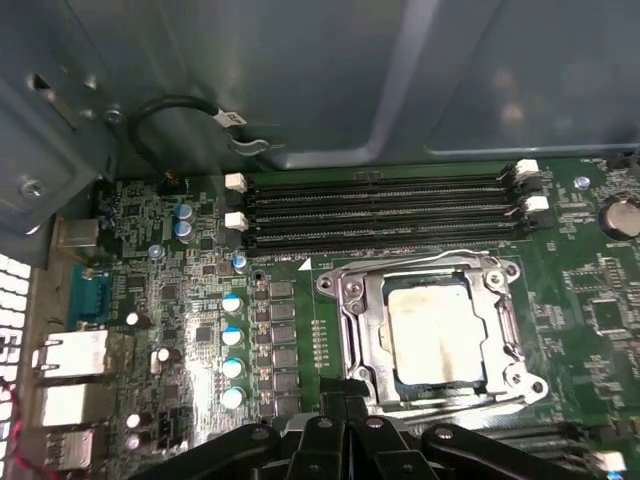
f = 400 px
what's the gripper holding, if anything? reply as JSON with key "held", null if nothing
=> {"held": null}
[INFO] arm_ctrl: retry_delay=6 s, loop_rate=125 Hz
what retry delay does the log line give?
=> The retry delay is 6 s.
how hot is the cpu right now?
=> Can't tell the CPU's temperature from a photo.
What is the depth value of the cpu at (x=435, y=335)? A rough figure will do.
=> approx. 182 mm
Determine whether the spot at (x=462, y=59) or the spot at (x=412, y=413) is closer to the camera.
=> the spot at (x=462, y=59)
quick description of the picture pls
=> A black gripper reaches over a green motherboard in a metal computer case, with a CPU in its socket, a bank of black memory slots and rear I/O ports at the left.
